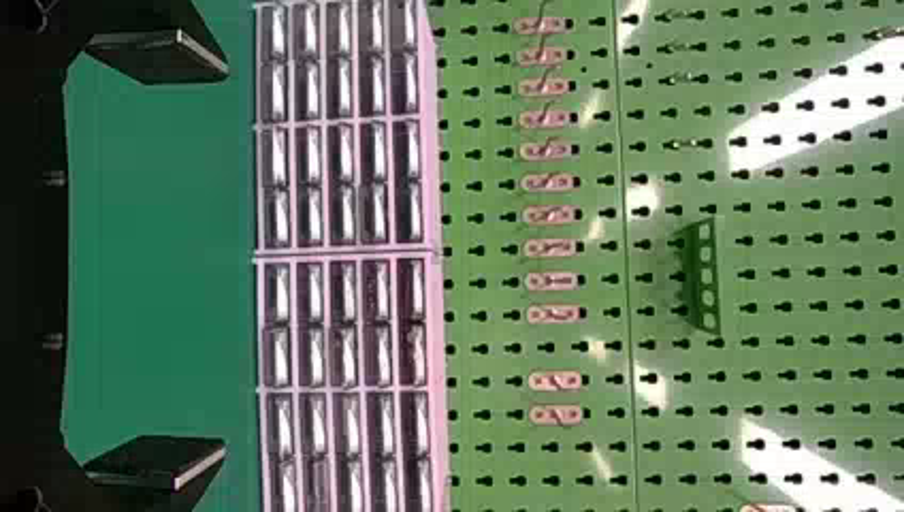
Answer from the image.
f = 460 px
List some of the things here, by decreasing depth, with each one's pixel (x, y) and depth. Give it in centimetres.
- green pegboard: [696, 308]; 66.3 cm
- green pegboard holder: [698, 254]; 65.3 cm
- pink drawer organizer: [352, 378]; 55.7 cm

